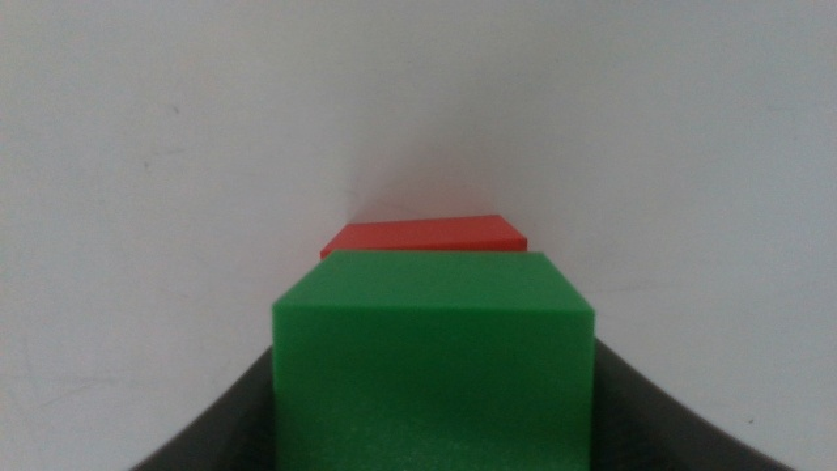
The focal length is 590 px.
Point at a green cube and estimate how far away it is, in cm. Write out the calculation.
Position in the image: (434, 340)
Edge pixels: (273, 361), (593, 361)
Size in pixels = 593 − 273 = 320 px
Actual size ≈ 5.3 cm
Depth = focal length × actual size ÷ size in pixels = 590 × 5.3 ÷ 320 = 9.8 cm
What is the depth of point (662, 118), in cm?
19.1
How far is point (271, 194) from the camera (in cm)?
18.7
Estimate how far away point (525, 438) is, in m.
0.099
